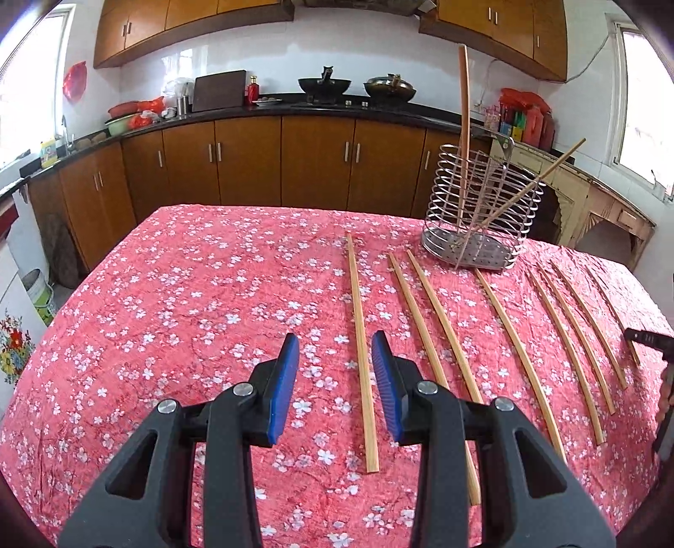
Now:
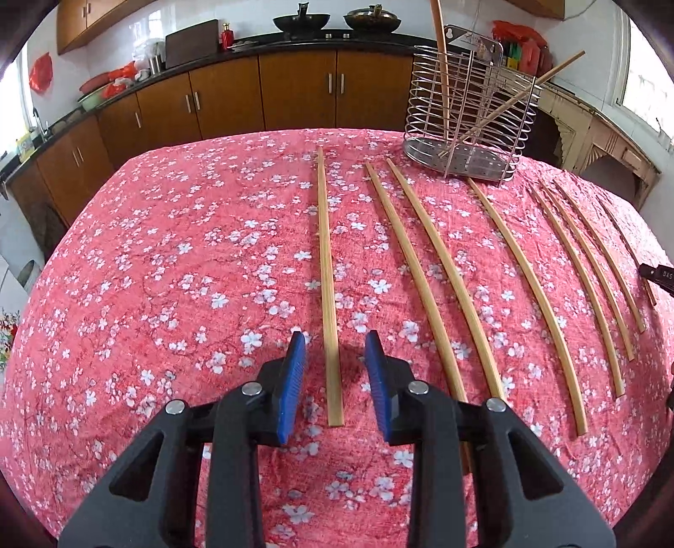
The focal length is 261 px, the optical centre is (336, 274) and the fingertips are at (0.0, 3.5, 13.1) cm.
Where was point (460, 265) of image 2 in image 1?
[466, 349]
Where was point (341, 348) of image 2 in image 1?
[375, 415]
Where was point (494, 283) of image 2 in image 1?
[492, 363]
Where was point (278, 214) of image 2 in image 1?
[318, 298]
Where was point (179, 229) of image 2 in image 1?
[225, 298]
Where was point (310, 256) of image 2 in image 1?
[347, 341]
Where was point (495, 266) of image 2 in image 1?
[494, 348]
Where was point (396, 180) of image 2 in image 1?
[415, 272]
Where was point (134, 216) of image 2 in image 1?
[174, 273]
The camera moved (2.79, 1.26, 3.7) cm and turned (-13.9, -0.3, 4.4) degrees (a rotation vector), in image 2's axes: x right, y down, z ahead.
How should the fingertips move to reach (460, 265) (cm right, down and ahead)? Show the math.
Same point in image 1: (466, 349)
Lens distortion: too large to triangulate
Depth by eye ≈ 16.0 cm
Right of the camera ≈ 8.3 cm
Down from the camera ≈ -0.6 cm
From the fingertips = (right, down, depth) − fingertips = (8.3, -0.6, 16.0) − (0.0, 3.5, 13.1) = (8.3, -4.1, 2.9) cm
Is that point where the fingertips would close? no
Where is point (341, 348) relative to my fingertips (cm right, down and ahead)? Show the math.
Same point in image 1: (375, 415)
Lens distortion: too large to triangulate
Depth by eye ≈ 12.4 cm
Right of the camera = (x − centre x) × depth ÷ focal length = (341 − 336) × 12.4 ÷ 261 = 0.2 cm
Down from the camera = (y − centre y) × depth ÷ focal length = (348 − 274) × 12.4 ÷ 261 = 3.5 cm
From the fingertips = (right, down, depth) − fingertips = (0.2, 3.5, 12.4) − (0.0, 3.5, 13.1) = (0.2, 0.0, -0.7) cm
Is that point where the fingertips would close? yes
